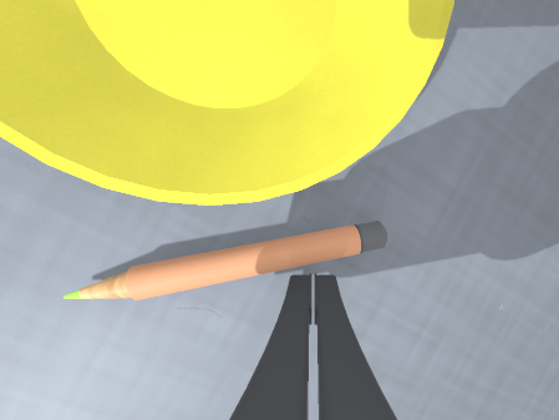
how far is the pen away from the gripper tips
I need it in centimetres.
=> Around 2.7 centimeters, I'd say.
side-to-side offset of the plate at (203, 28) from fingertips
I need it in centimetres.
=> Something like 3.4 centimeters to the left.
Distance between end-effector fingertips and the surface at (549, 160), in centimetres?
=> About 12.0 centimeters from the surface at (549, 160).
